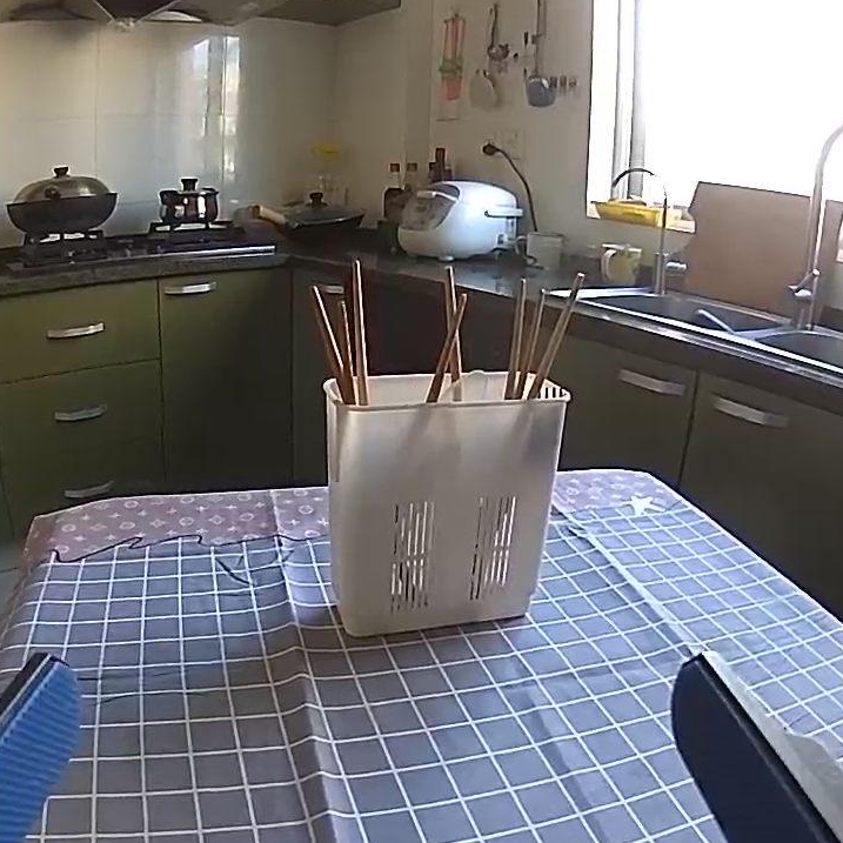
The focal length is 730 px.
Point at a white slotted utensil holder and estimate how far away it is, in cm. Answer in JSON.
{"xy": [446, 503], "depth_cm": 43.2}
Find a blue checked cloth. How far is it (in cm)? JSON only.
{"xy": [405, 821], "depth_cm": 31.7}
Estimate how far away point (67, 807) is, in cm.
30.8
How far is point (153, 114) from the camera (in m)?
2.112
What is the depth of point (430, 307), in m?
1.523
